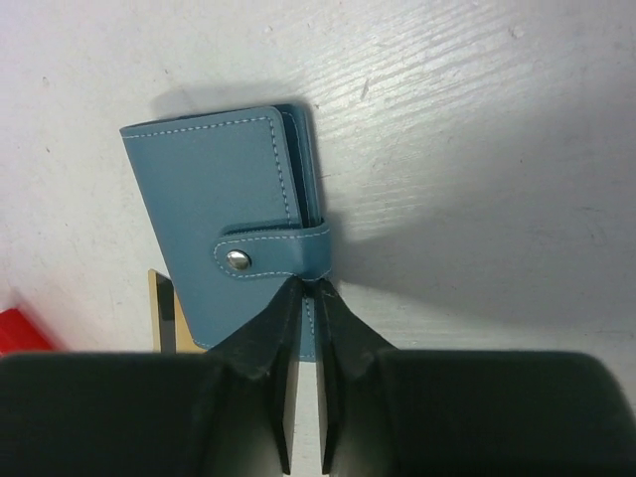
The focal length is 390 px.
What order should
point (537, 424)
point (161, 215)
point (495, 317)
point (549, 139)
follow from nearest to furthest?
point (537, 424)
point (549, 139)
point (495, 317)
point (161, 215)

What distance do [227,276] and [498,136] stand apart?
0.11m

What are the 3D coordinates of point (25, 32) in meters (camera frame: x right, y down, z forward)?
(-0.134, -0.094, 0.178)

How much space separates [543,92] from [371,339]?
7.7 cm

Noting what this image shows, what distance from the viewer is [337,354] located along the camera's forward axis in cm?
7.7

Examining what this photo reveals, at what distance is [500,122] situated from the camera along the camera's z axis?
107mm

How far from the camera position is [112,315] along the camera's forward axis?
0.25m

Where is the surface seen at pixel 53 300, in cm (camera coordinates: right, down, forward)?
(-19.4, 4.7, 28.6)

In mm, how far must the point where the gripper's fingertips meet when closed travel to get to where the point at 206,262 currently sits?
44

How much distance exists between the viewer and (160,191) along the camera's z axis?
153mm

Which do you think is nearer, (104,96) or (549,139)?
(549,139)

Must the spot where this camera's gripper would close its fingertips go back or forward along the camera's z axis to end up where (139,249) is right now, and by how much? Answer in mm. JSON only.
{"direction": "forward", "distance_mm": 60}

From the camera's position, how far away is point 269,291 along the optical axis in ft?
0.50

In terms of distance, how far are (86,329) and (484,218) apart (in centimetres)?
27.9

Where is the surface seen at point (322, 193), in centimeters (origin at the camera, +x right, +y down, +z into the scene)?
(0.2, -1.6, 14.3)

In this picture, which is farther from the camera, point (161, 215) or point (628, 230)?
point (161, 215)

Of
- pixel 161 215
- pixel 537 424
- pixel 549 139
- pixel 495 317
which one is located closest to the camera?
pixel 537 424

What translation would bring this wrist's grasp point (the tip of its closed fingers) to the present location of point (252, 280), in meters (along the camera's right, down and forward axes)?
(-0.022, -0.002, 0.005)

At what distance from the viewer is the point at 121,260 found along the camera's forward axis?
0.727ft

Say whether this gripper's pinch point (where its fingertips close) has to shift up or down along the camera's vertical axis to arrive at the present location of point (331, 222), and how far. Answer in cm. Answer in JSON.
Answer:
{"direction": "up", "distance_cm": 2.4}

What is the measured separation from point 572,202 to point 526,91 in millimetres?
33

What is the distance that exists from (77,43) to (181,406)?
0.19 metres

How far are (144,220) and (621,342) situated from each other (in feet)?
0.66

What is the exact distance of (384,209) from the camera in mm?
134

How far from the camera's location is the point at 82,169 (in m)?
0.20

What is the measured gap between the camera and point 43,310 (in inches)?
11.84
